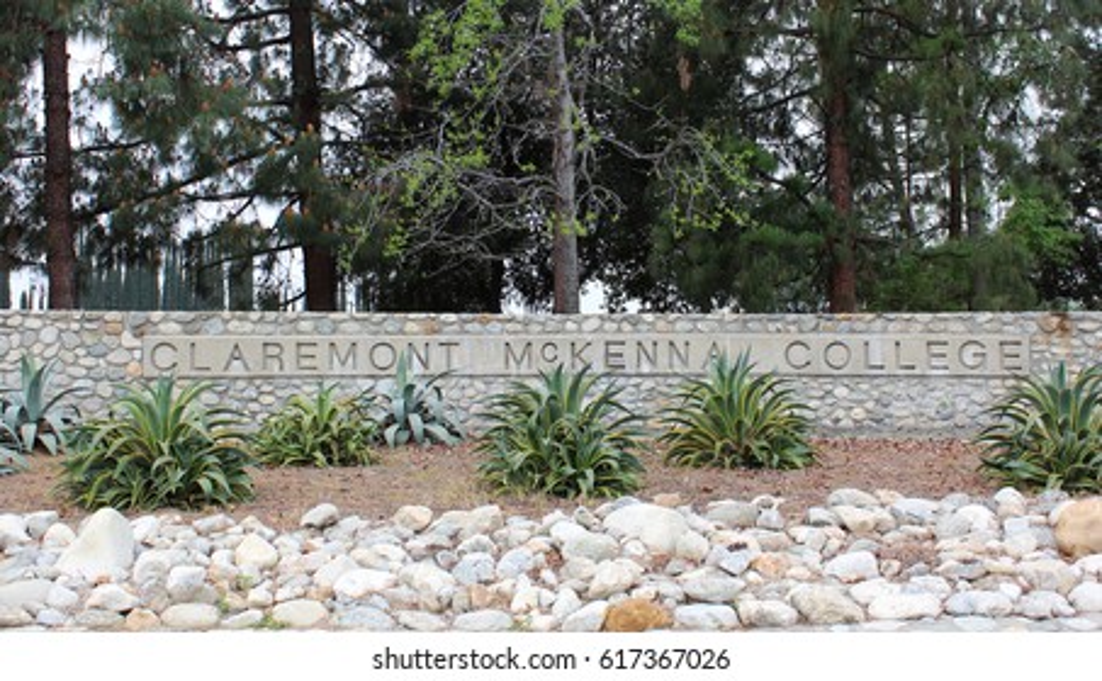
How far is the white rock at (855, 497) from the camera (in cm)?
701.6
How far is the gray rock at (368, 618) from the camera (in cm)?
536.3
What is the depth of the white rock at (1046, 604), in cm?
544.5
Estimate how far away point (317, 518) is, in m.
6.61
